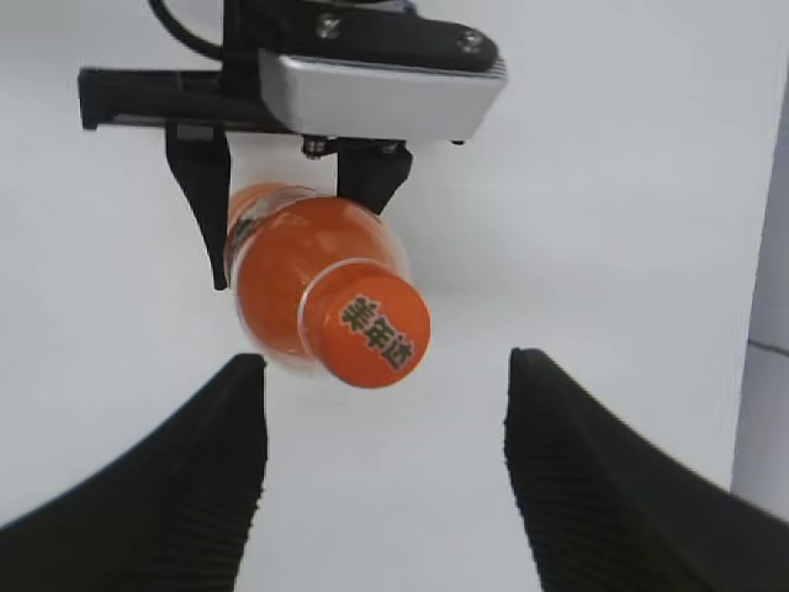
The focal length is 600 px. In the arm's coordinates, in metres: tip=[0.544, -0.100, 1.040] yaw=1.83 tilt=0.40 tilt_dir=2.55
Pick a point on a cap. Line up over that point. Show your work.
Cap: at (367, 323)
Where the gripper would land: (353, 358)
Error right in the image ≈ 0.004 m
Error up in the image ≈ 0.008 m
Image right, in the arm's axes = (cos(yaw), sin(yaw)) = (cos(1.83), sin(1.83)) = (-0.256, 0.967)
Image up, in the arm's axes = (-sin(yaw), cos(yaw)) = (-0.967, -0.256)
Move = error right · image right + error up · image up = 0.004 · (-0.256, 0.967) + 0.008 · (-0.967, -0.256) = (-0.009, 0.002) m
Target = tip + move = (0.544, -0.100) + (-0.009, 0.002) = (0.535, -0.098) m
Distance to move = √((-0.009)² + 0.002²) = 0.009 m
Lined up before moving (within 0.02 m)? 0.009 < 0.02, so yes
